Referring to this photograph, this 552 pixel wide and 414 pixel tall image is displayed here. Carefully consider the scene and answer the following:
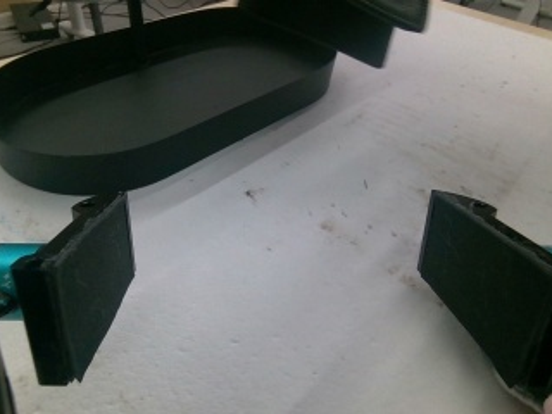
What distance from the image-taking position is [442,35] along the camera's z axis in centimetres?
53.1

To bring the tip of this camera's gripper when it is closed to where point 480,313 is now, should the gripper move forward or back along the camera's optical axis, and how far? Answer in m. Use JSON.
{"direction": "back", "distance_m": 0.029}

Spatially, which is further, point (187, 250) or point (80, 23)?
point (80, 23)

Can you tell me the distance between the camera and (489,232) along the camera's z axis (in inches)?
3.24

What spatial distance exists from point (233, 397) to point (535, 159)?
295 millimetres

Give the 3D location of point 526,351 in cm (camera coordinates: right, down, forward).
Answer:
(4.5, 2.6, 7.1)

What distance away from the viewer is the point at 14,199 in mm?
203

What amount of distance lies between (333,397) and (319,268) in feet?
0.210

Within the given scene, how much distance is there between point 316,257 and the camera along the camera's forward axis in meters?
0.202

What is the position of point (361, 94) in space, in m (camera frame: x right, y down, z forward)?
(0.080, -0.108, 0.364)

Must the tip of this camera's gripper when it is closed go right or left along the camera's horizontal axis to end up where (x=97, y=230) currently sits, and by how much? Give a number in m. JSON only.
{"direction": "left", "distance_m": 0.041}

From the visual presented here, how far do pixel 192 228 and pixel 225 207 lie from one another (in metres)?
0.025

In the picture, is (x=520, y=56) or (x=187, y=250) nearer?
(x=187, y=250)

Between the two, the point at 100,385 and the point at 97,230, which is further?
the point at 100,385

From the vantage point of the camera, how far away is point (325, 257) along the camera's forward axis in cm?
20.3

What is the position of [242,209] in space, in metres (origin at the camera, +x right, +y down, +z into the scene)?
(-0.020, 0.002, 0.222)

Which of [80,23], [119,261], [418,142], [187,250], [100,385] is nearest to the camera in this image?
[119,261]

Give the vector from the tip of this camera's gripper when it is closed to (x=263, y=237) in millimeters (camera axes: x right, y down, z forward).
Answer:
(-8, 10, 95)

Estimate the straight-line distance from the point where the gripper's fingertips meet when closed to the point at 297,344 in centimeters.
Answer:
7.6

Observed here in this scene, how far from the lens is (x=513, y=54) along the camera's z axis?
501 millimetres

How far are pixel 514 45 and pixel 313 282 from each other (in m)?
0.515

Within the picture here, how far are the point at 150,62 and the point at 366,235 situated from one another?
0.255m

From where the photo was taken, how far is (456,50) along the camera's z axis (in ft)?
1.604

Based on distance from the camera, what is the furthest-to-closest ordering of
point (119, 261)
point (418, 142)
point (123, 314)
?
point (418, 142) → point (123, 314) → point (119, 261)

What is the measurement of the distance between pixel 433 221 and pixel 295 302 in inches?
3.71

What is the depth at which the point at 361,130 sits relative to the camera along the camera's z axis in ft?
1.018

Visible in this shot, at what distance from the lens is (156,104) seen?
0.952 feet
